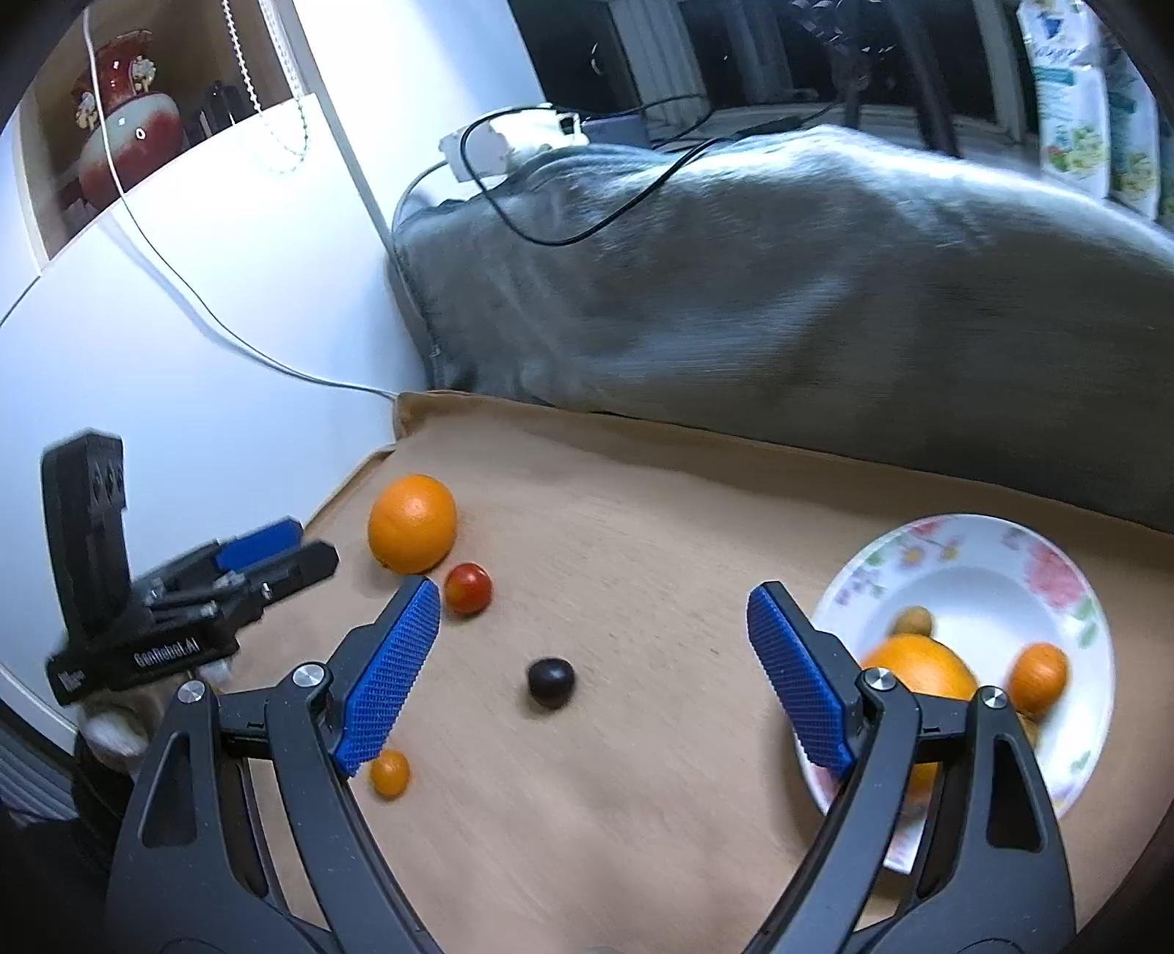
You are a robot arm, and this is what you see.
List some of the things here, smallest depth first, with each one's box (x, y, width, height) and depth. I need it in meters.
- orange fruit: [861, 633, 117, 168], 0.115 m
- small brown fruit: [889, 605, 44, 33], 0.162 m
- orange fruit: [369, 749, 42, 50], 0.188 m
- black round fruit: [528, 658, 47, 51], 0.211 m
- white power strip: [440, 107, 149, 75], 0.258 m
- red cherry tomato: [444, 563, 48, 53], 0.268 m
- orange fruit: [368, 474, 90, 101], 0.294 m

